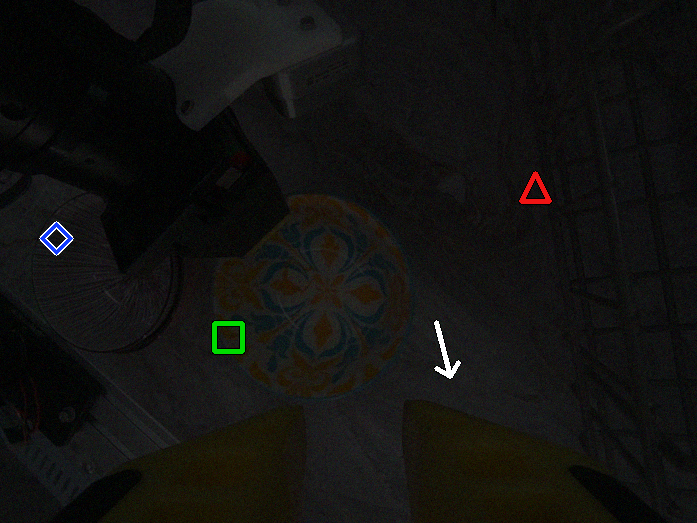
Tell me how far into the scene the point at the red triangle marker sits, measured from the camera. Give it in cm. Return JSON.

{"answer_cm": 28.1}

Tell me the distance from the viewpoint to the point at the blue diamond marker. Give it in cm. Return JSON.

{"answer_cm": 30.7}

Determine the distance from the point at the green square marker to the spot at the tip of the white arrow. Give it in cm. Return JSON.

{"answer_cm": 15.3}

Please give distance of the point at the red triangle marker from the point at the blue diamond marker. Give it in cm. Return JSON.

{"answer_cm": 34.0}

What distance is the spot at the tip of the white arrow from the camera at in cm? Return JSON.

{"answer_cm": 29.6}

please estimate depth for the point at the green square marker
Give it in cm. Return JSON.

{"answer_cm": 26.1}

